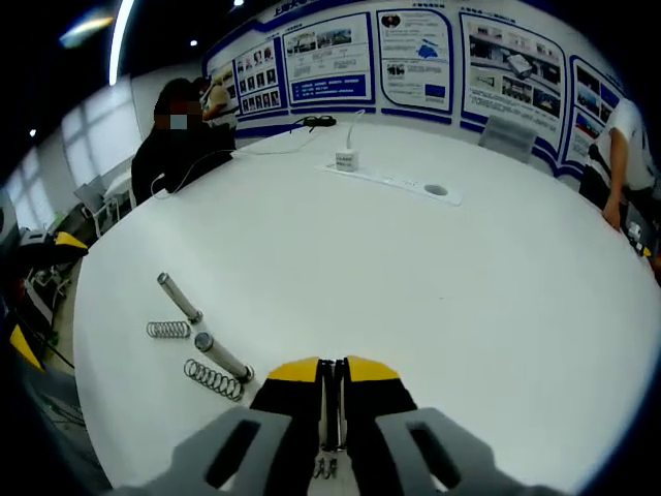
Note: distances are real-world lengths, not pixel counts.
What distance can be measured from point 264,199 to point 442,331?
1.008 feet

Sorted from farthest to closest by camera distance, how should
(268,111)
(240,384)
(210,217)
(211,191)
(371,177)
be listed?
(268,111) > (211,191) > (371,177) > (210,217) > (240,384)

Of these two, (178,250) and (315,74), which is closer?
(178,250)

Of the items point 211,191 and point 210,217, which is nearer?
point 210,217

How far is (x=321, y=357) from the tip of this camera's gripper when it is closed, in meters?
0.026

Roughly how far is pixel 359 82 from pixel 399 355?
2368 mm

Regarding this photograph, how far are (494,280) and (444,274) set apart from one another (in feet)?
0.194

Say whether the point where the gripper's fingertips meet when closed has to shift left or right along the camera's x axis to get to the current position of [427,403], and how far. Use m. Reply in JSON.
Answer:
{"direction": "right", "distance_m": 0.058}

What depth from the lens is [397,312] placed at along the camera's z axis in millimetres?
167

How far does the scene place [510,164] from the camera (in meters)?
0.492

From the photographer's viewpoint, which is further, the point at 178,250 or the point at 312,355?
the point at 178,250

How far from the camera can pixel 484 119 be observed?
1.224 m

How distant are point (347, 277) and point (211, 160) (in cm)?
58.6

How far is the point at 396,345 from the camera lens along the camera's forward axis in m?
0.146

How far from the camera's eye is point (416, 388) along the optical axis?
120 mm

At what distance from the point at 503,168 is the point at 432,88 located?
1.539 m

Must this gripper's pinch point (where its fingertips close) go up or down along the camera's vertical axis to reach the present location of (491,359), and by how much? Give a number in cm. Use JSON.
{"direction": "down", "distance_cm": 1.9}

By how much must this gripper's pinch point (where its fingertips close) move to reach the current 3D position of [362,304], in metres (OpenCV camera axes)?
(0.019, -0.021, 0.051)

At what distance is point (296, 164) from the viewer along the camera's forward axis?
1.476 feet

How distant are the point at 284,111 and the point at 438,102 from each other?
77.64 inches

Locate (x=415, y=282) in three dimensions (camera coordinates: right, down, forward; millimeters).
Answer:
(75, 25, 189)

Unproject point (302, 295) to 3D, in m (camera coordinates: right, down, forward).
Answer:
(-0.028, 0.035, 0.188)

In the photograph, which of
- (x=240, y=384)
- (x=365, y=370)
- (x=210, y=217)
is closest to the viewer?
(x=365, y=370)

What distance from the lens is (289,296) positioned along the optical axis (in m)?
0.188

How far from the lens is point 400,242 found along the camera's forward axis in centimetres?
23.1

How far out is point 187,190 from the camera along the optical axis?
0.437 meters

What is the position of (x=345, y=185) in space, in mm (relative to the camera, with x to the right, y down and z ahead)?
(18, -116, 347)
